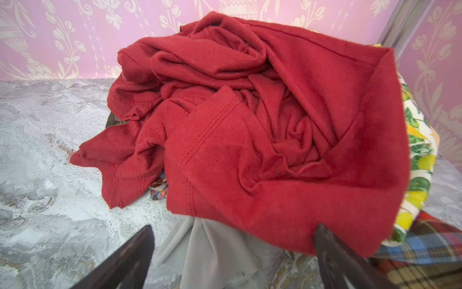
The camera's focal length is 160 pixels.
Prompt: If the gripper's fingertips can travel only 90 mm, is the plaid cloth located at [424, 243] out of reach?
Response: Yes

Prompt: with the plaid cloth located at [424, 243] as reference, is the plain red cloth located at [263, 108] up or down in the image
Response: Up

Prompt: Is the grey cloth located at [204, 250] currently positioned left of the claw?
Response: Yes

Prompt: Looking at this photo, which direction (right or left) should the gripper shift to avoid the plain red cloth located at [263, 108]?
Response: Left

